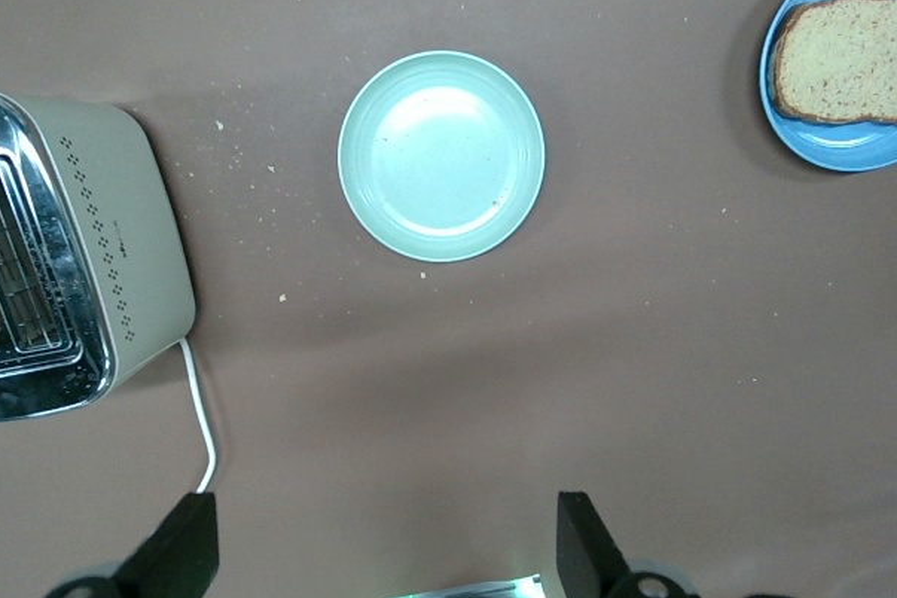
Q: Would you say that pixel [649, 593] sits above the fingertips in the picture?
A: No.
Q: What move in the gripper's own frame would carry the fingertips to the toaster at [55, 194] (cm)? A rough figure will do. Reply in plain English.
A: 26 cm to the left, 11 cm up and 26 cm forward in the hand's frame.
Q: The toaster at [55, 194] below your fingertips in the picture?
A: No.
